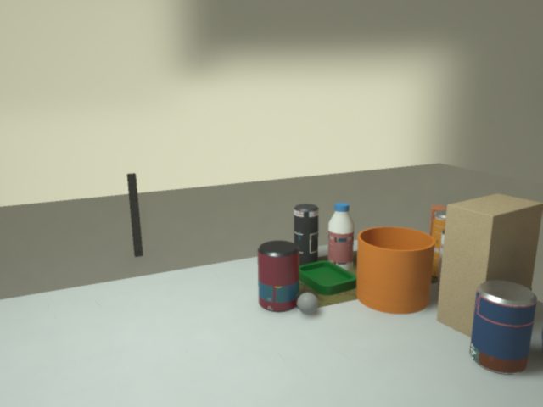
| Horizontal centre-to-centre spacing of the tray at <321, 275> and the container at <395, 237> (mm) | 136 mm |
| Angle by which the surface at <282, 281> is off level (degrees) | 90 deg |
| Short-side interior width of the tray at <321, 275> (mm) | 70 mm |
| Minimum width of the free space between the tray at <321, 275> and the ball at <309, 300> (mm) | 59 mm |
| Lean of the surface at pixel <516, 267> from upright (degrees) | 0 deg |
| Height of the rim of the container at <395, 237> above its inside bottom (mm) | 114 mm |
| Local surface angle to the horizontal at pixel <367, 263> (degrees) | 89 deg |
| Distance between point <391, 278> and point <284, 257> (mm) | 185 mm |
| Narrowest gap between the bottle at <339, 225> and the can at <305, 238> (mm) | 21 mm |
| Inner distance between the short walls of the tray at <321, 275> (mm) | 97 mm |
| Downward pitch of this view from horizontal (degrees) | 15 deg |
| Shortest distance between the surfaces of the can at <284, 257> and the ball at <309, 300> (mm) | 6 mm |
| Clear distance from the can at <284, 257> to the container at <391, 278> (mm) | 108 mm |
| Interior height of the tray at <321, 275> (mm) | 11 mm |
